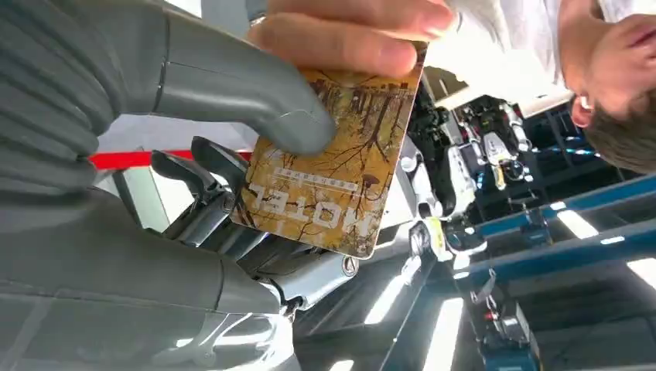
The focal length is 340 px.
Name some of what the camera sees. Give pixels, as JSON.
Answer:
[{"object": "card", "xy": [340, 171]}]

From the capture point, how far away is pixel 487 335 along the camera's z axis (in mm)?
1844

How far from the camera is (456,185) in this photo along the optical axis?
183.2 cm

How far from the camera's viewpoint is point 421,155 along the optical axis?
177.5 cm

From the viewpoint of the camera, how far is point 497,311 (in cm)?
183.5

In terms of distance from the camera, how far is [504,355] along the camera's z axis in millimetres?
1766
